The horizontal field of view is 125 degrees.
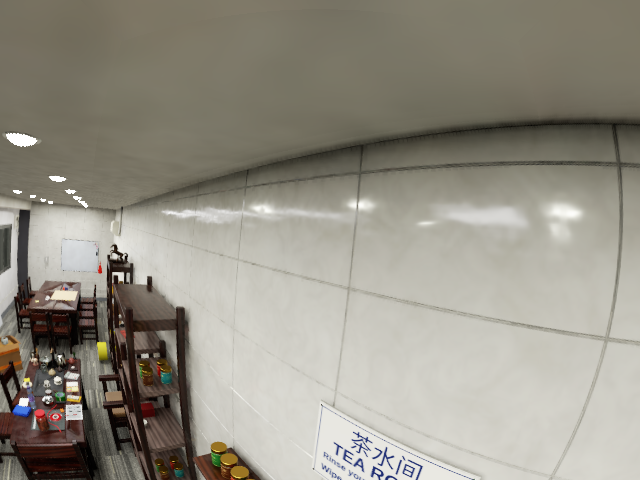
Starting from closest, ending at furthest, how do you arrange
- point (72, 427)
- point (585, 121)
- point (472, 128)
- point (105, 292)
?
point (585, 121)
point (472, 128)
point (72, 427)
point (105, 292)

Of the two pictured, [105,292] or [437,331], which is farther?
[105,292]

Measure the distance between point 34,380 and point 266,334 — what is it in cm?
316.5

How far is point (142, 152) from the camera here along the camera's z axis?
94.5cm

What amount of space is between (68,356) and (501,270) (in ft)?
19.86

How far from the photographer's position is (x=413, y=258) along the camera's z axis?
616mm

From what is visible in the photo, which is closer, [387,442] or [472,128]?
[472,128]

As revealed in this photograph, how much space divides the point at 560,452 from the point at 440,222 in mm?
550

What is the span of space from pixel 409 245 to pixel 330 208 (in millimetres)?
269

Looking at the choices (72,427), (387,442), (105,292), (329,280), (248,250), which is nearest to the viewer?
(387,442)

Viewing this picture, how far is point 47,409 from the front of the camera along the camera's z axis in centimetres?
152.4

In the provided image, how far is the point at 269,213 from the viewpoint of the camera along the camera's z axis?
102.9cm

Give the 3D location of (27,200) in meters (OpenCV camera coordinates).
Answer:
(-7.646, -1.033, 4.904)

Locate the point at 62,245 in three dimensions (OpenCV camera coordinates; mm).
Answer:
(-7342, 157, 6113)

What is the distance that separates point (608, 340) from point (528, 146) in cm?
38.5

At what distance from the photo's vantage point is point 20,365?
100.85 inches

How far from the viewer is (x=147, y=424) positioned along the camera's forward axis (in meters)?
1.65

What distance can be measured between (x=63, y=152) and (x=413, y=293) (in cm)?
142.1

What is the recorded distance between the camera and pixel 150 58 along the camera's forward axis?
13.86 inches

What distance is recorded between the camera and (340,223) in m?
0.78

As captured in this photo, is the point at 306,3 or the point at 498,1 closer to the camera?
the point at 498,1

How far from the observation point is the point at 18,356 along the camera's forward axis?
2.56 m

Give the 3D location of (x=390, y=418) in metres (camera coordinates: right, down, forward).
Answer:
(0.173, 0.437, 0.614)
